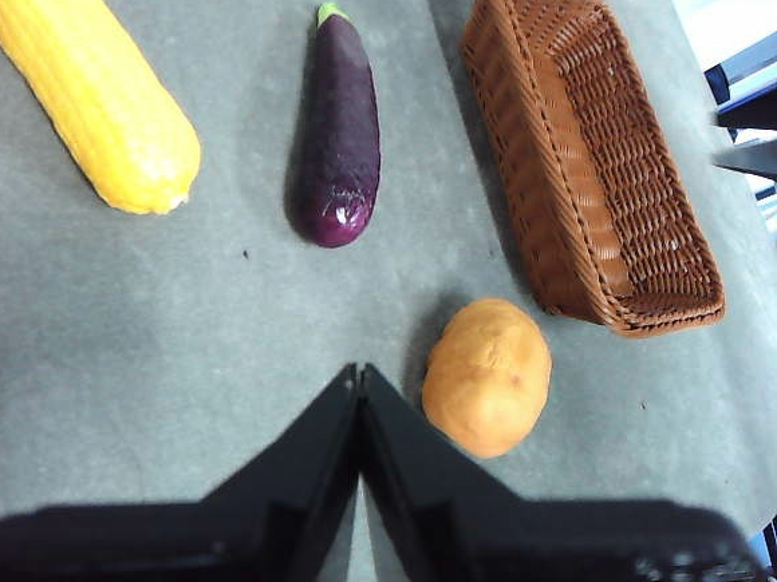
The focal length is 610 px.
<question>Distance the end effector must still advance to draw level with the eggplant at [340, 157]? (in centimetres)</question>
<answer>18.7 centimetres forward.</answer>
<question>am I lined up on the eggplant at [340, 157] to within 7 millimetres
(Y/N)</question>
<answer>N</answer>
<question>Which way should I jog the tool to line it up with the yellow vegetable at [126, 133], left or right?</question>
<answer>Left, I think.</answer>
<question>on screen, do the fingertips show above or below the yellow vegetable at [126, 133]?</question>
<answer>In the photo, the fingertips are below the yellow vegetable at [126, 133].</answer>
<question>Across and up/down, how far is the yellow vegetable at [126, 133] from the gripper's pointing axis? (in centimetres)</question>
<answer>Move the gripper 8.7 centimetres left and 3.7 centimetres up.</answer>
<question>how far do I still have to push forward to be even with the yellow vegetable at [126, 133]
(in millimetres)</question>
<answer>That'd be 116 millimetres.</answer>
